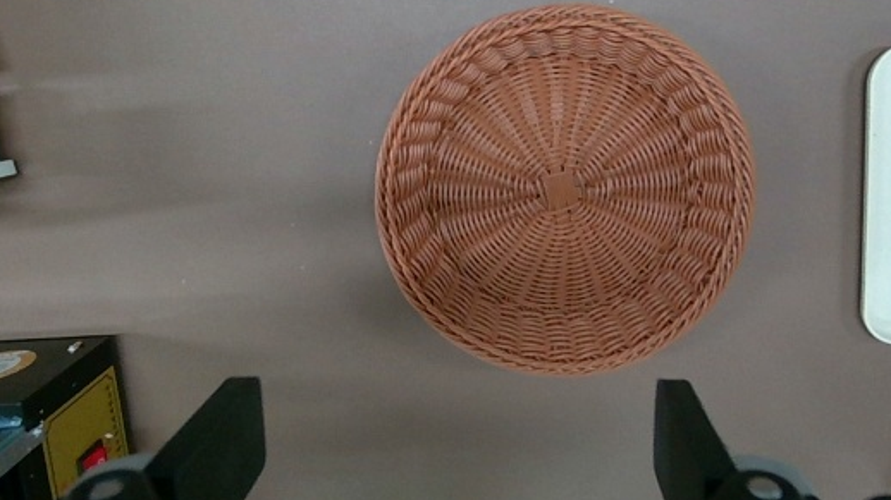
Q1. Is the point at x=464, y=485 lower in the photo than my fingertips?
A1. Yes.

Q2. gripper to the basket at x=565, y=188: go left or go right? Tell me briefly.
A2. My answer: right.

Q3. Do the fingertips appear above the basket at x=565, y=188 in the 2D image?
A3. No.

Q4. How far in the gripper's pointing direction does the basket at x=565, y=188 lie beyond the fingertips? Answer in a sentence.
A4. The basket at x=565, y=188 is 16 inches ahead.

